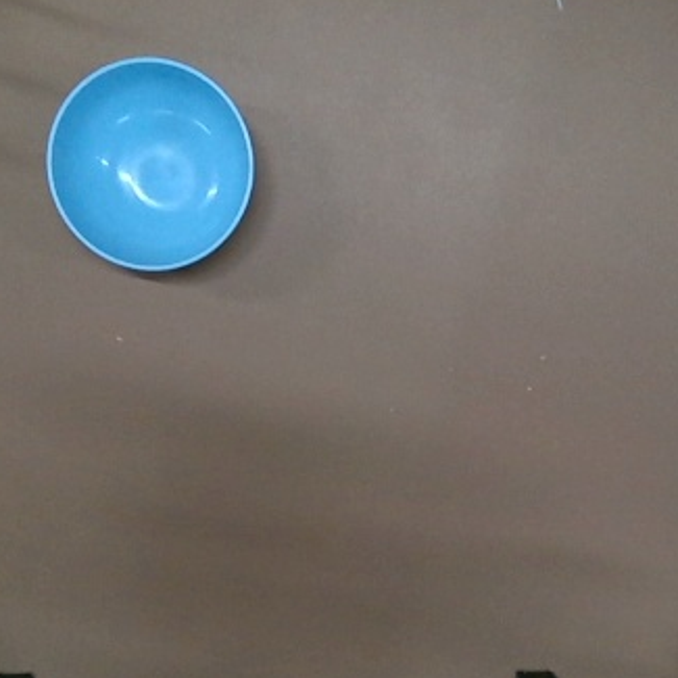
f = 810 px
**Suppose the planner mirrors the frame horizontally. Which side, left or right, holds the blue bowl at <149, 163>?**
Right.

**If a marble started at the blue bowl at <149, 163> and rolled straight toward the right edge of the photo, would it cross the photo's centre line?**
Yes.

